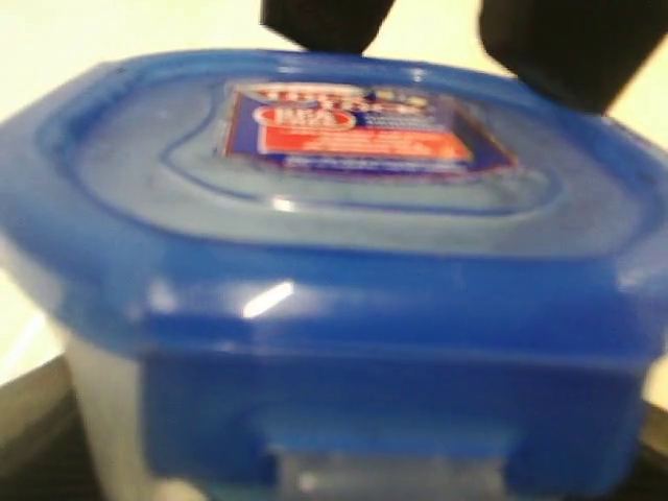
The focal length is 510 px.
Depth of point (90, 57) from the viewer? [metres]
About 0.444 metres from the camera.
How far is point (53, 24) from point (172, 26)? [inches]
I'd say 4.2 inches.
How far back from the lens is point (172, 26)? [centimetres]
Around 49.7 centimetres.
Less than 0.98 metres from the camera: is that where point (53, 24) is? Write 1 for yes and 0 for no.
1
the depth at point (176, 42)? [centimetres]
Close to 47.5 centimetres.
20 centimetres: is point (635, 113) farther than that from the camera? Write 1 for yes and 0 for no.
1
